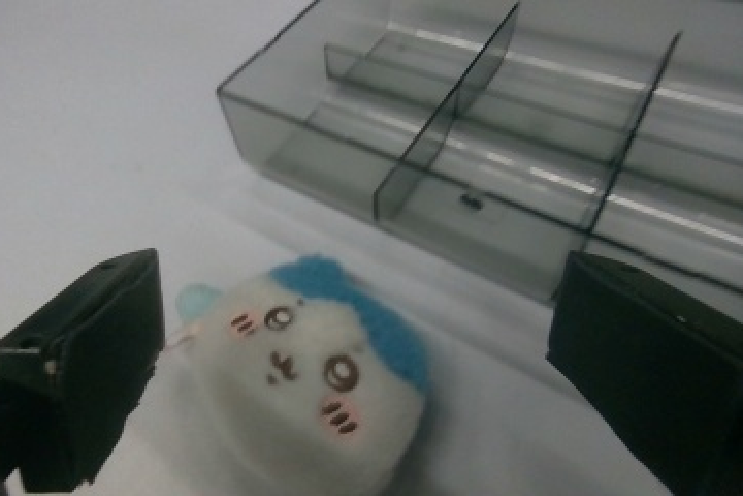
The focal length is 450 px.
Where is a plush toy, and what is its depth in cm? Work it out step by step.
Pixel: (306, 358)
Edge pixels: (203, 409), (423, 355)
Span in pixels = sqrt((423 - 203)^2 + (409 - 355)^2) = 227 px
Actual span ≈ 5.8 cm
Distance = focal length * actual span / span in pixels = 450 * 5.8 / 227 = 11.5 cm
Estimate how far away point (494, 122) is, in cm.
18.1
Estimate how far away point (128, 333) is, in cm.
7.4
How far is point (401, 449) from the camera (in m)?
0.10
